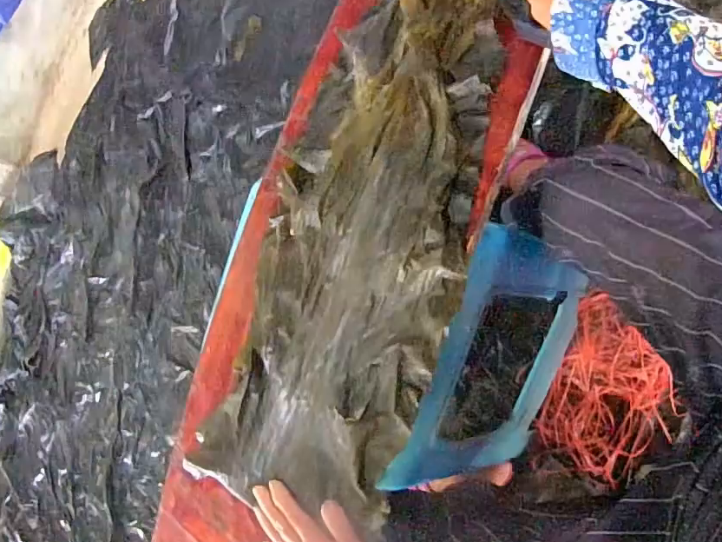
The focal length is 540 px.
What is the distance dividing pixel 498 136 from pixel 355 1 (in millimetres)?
236

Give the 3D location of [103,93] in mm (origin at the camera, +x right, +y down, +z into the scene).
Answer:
(-914, -605, 1645)

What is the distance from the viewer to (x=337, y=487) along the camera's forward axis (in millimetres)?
471

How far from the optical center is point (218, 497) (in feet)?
1.829

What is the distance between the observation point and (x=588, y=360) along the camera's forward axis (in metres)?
0.779

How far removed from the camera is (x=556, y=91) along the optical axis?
2.691 feet

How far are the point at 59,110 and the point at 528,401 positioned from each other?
6.365 feet

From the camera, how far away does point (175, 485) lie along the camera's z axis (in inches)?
23.49

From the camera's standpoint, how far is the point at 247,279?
0.567 metres

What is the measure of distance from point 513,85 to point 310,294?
0.878ft

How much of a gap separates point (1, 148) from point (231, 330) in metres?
1.953

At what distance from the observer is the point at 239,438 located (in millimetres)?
532

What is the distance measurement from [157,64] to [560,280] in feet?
4.472

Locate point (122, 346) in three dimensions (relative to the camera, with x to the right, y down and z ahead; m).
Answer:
(-0.658, 0.212, 1.362)

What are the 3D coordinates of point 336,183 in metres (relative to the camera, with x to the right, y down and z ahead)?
(-0.024, -0.083, 0.504)

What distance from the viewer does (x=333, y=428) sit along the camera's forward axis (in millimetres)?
477

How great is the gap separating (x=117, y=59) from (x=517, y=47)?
1651mm

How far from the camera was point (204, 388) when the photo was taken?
584mm
